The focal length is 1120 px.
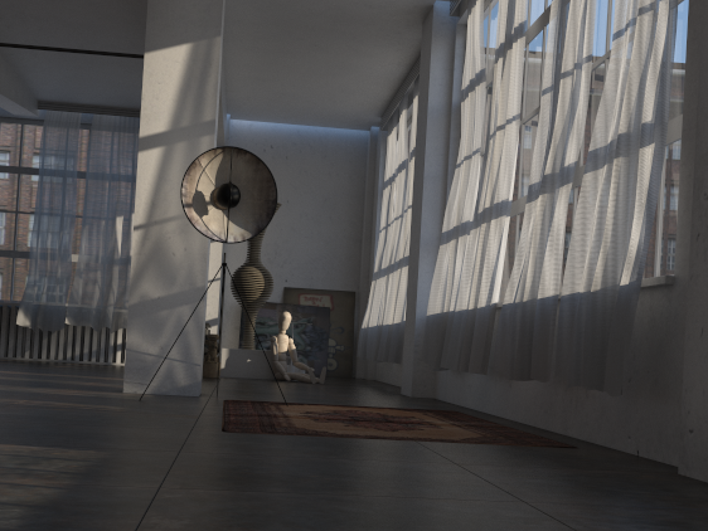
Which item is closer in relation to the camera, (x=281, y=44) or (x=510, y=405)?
(x=510, y=405)

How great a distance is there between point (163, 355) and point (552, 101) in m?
3.65

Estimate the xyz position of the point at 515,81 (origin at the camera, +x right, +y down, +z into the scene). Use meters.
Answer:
(1.21, -1.38, 8.40)

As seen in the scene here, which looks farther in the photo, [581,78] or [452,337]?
[452,337]

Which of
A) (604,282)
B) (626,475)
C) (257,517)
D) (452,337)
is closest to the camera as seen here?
(257,517)

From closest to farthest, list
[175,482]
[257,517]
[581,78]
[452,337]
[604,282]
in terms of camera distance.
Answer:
[257,517] < [175,482] < [604,282] < [581,78] < [452,337]

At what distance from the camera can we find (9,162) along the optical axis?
57.6ft

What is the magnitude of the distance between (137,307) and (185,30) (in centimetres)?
223

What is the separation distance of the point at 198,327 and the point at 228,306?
8.92 m

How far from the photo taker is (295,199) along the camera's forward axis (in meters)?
18.0

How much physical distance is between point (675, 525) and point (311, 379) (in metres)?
10.7

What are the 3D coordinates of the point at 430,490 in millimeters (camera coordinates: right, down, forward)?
(246, 724, 3550)

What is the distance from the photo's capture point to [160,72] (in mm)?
8995

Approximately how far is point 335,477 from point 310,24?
926cm

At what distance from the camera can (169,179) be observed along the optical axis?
8943 millimetres

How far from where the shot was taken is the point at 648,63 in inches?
219

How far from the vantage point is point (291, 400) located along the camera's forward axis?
8.99m

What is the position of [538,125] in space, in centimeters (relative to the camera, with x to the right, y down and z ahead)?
(124, -94, 749)

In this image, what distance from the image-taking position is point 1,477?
10.9 feet

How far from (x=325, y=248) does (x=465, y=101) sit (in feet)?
25.3

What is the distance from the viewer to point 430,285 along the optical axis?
11.2 m

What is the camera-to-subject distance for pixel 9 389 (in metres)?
8.34

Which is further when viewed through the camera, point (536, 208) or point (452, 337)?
point (452, 337)
